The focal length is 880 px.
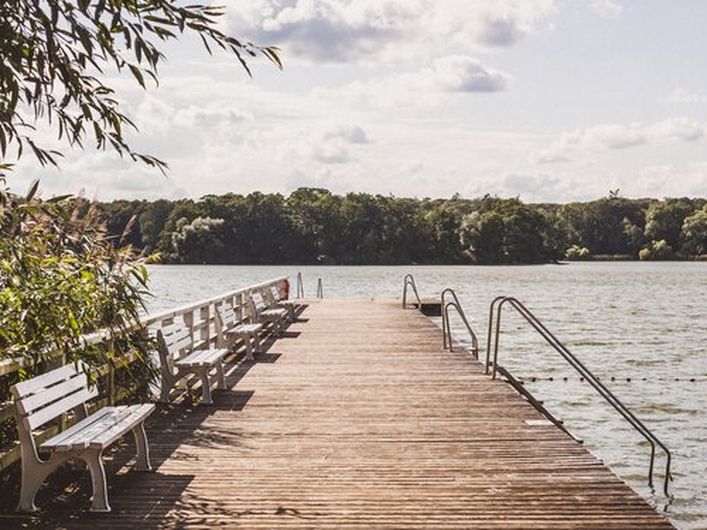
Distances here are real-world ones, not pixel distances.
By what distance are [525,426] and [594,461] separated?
1.29 metres

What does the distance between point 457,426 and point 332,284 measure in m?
59.5

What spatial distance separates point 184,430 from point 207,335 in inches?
138

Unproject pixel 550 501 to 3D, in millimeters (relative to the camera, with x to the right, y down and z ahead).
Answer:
(1179, 1412, 5297)

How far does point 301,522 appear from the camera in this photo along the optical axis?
16.1ft

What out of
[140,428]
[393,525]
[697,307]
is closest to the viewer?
[393,525]

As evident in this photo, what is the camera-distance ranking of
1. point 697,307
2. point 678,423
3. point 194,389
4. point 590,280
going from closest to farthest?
point 194,389 → point 678,423 → point 697,307 → point 590,280

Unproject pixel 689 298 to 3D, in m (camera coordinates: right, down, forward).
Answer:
(19.25, 1.95, 50.88)

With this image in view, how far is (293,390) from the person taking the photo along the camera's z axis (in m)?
9.53

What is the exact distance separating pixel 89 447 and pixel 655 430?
10.9 m

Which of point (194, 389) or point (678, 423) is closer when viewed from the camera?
point (194, 389)

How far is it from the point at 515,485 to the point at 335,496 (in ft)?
3.84

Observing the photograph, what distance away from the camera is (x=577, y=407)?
15014 mm

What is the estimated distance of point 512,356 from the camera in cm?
2224

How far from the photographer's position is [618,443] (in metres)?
12.4

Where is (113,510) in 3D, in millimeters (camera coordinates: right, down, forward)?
(-1383, 1420, 5088)

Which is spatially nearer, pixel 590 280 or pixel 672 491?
pixel 672 491

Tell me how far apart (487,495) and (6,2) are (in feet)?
12.6

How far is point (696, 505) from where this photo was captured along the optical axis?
9.39m

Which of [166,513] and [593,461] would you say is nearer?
[166,513]

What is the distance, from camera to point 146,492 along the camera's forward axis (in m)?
5.49

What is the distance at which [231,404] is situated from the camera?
8598 millimetres

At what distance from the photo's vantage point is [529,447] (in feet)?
22.0
